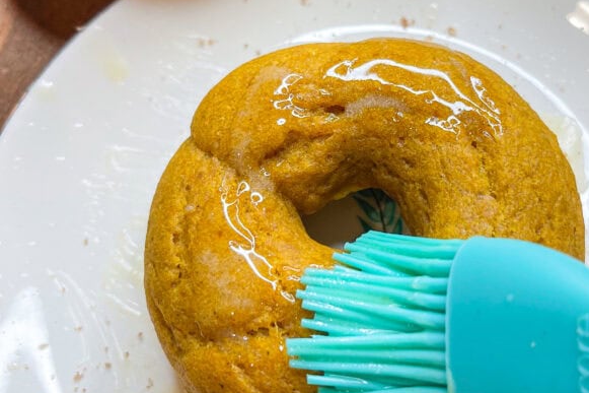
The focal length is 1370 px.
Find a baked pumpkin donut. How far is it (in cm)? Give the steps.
Pixel: (310, 167)
Edge pixels: (170, 356), (488, 70)
Apparent span = √((488 - 170)² + (356 - 70)²) = 428 px
Actual span ≈ 8.3 cm
Distance = focal length × actual span / apparent span = 1370 × 8.3 / 428 = 26.6 cm
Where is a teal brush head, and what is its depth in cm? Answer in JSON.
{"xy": [467, 343], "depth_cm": 22.4}
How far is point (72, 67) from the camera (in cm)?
29.7
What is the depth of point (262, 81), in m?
0.274
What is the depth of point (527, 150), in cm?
26.7
